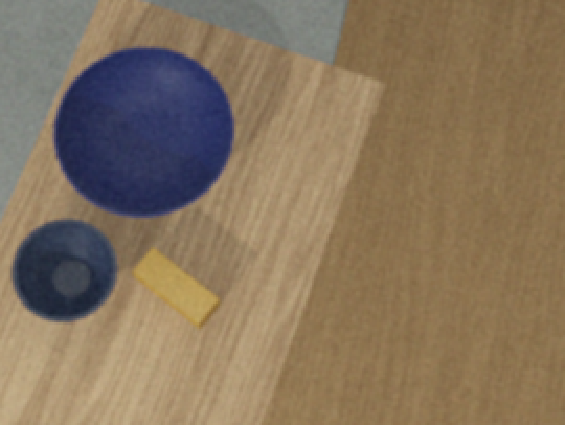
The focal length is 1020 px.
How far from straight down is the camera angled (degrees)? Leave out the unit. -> 16
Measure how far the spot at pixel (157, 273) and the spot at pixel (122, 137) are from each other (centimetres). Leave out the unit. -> 14.4
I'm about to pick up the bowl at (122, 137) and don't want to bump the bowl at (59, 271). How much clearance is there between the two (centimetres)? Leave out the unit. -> 1.7
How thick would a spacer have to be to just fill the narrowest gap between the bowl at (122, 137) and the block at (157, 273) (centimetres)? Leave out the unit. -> 2.6
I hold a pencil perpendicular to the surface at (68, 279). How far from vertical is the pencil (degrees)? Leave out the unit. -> 1
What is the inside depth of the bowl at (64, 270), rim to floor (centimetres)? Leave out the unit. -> 3.4
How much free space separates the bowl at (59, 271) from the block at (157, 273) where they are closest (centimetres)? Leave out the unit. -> 1.4
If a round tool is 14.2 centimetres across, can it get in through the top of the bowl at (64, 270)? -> No.
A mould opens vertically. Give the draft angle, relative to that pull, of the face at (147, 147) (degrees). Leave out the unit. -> 90
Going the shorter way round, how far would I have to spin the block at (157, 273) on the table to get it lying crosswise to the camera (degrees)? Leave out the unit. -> 38
